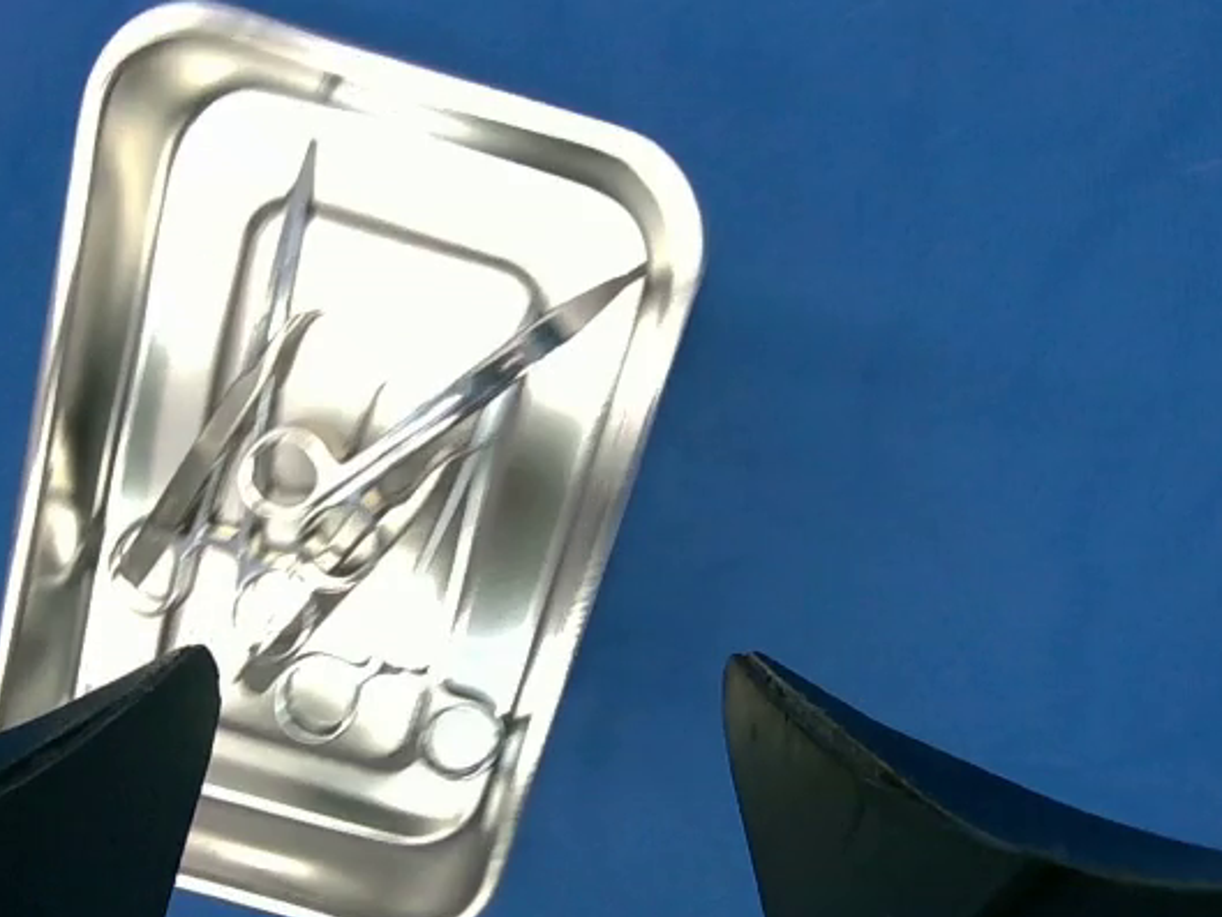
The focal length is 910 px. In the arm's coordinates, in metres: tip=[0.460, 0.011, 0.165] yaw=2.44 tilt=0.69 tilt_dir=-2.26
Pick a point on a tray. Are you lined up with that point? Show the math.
Tray: at (474, 206)
Spot straight below the gripper: (500, 531)
Offset right in the picture ≈ -0.007 m
Offset up in the picture ≈ 0.097 m
Picture right, in the arm's axes = (cos(yaw), sin(yaw)) = (cos(2.44), sin(2.44)) = (-0.764, 0.645)
Picture up, in the arm's axes = (-sin(yaw), cos(yaw)) = (-0.645, -0.764)
Move = offset right · picture right + offset up · picture up = -0.007 · (-0.764, 0.645) + 0.097 · (-0.645, -0.764) = (-0.057, -0.079) m
Goal = tip + move = (0.460, 0.011) + (-0.057, -0.079) = (0.403, -0.068) m
Distance to move = √((-0.057)² + (-0.079)²) = 0.097 m
Lined up (within 0.02 m)? 0.097 ≥ 0.02, so no
